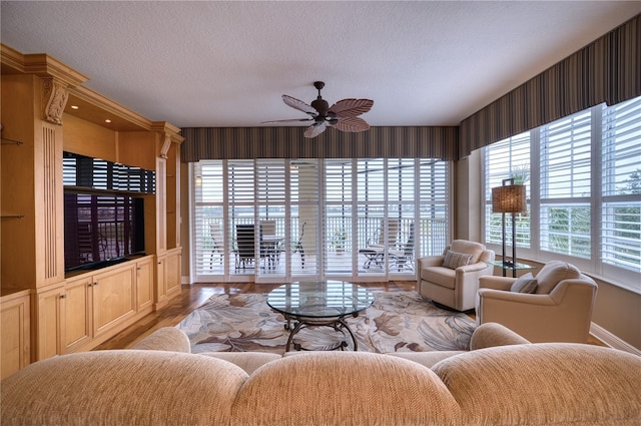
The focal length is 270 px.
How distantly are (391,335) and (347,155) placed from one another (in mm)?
2990

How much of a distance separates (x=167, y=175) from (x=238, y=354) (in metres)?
3.46

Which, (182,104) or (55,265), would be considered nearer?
(55,265)

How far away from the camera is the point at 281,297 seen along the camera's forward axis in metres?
2.68

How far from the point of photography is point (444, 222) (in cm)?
483

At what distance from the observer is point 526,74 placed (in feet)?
9.50

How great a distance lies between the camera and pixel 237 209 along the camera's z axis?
4785 millimetres

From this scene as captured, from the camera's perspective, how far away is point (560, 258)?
125 inches

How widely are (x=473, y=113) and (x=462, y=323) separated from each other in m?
3.09

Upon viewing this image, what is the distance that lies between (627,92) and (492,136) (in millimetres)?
1629

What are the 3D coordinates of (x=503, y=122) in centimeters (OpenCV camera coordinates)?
(240, -118, 350)

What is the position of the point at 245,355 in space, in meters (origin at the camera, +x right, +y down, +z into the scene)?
(-0.43, 0.81, 1.52)

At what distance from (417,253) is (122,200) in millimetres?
4518

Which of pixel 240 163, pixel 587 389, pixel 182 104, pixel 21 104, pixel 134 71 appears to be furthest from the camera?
pixel 240 163

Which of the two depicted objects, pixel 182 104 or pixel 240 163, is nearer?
pixel 182 104

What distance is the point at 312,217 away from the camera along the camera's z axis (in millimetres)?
4801

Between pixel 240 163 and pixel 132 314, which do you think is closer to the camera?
pixel 132 314

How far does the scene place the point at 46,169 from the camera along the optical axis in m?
2.17

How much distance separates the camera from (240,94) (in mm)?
3301

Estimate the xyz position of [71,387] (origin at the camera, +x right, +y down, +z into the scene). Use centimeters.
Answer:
(-57, 40, 61)

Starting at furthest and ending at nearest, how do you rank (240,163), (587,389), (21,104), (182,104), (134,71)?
(240,163) > (182,104) > (134,71) > (21,104) > (587,389)

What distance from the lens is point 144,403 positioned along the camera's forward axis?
23.1 inches

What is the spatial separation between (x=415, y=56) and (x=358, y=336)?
9.08ft
